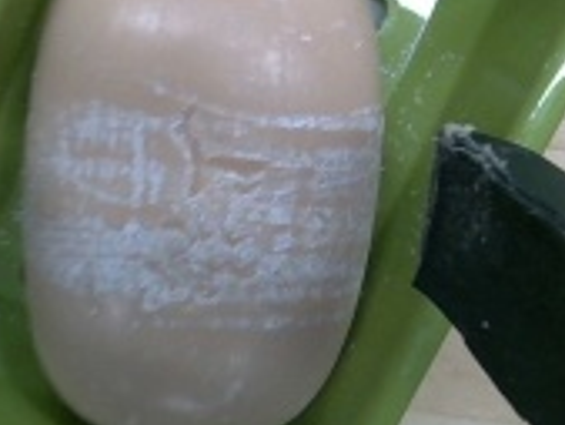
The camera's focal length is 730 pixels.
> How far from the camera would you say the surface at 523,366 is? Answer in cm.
~9 cm
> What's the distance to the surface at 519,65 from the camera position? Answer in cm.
~13 cm
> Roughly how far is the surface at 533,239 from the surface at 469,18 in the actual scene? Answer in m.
~0.07 m
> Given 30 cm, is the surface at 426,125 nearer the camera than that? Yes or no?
Yes
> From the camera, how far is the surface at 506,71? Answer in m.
~0.13 m
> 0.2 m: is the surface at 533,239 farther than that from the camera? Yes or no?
No
